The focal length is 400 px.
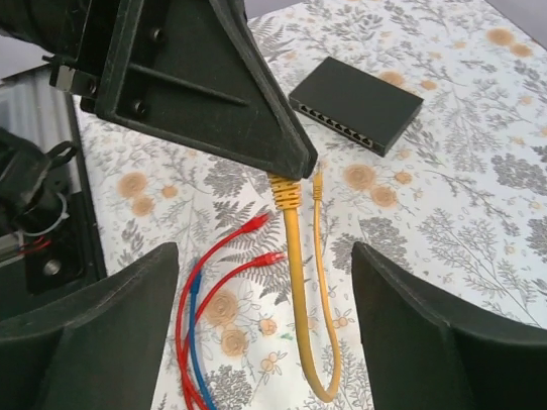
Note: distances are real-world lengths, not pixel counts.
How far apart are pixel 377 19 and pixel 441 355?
0.703 metres

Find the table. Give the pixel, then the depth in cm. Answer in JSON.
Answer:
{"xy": [510, 157], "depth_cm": 51.1}

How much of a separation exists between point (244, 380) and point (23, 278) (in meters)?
0.299

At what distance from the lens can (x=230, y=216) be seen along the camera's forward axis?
499 mm

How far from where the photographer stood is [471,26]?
0.642 meters

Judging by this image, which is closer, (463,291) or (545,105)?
(463,291)

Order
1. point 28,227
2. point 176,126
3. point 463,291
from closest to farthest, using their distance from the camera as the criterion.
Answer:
point 176,126 < point 463,291 < point 28,227

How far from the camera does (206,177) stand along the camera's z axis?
531mm

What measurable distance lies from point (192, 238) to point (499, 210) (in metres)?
0.372

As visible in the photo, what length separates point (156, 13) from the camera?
0.154 m

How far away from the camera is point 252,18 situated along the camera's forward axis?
0.697 meters

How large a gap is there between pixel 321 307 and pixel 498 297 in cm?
18.9

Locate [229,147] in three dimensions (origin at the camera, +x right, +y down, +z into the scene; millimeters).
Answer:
(-18, -23, 162)

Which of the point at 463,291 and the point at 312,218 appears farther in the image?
the point at 312,218

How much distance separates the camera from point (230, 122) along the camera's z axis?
0.161 meters

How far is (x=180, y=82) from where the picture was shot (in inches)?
6.12

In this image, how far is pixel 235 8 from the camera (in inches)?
6.33

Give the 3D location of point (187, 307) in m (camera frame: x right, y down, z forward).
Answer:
(-0.096, 0.114, 0.441)
